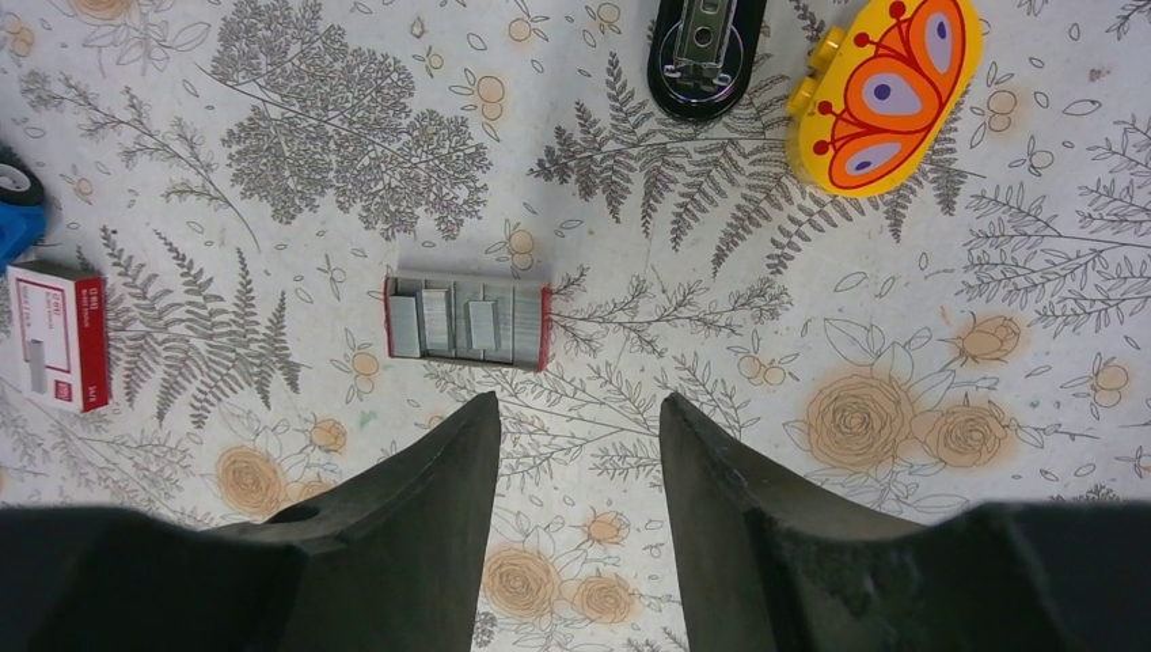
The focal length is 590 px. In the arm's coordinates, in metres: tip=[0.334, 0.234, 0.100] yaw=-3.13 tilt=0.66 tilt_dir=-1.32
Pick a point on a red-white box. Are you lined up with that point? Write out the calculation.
Red-white box: pixel (57, 292)
Spot straight below the gripper: (624, 321)
Error right in the picture ≈ -0.262 m
Error up in the picture ≈ 0.010 m
Picture right, in the arm's axes = (cos(yaw), sin(yaw)) = (cos(-3.13), sin(-3.13)) = (-1.000, -0.012)
Picture up, in the arm's axes = (-sin(yaw), cos(yaw)) = (0.012, -1.000)
Move = error right × picture right + error up × picture up = -0.262 × (-1.000, -0.012) + 0.010 × (0.012, -1.000) = (0.262, -0.007) m
New position = tip + move = (0.334, 0.234) + (0.262, -0.007) = (0.596, 0.227) m
Length of the move = √(0.262² + (-0.007)²) = 0.262 m
Lined up (within 0.02 m)? 0.262 ≥ 0.02, so no
